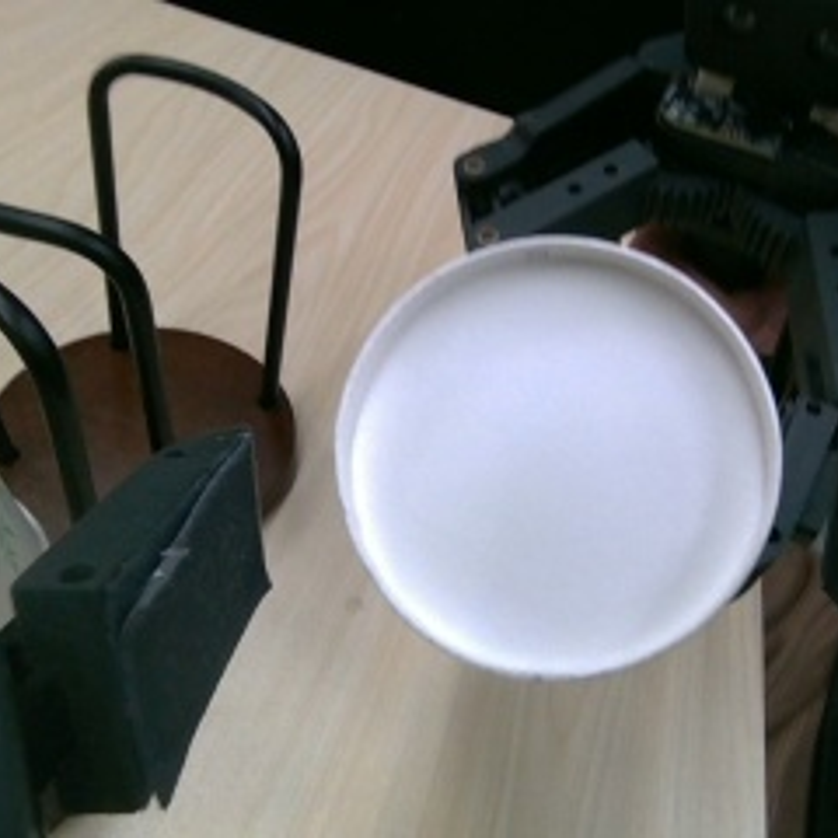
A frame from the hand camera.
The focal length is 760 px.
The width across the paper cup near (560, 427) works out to 5.1 centimetres.
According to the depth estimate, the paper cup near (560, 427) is 9.0 centimetres from the camera.
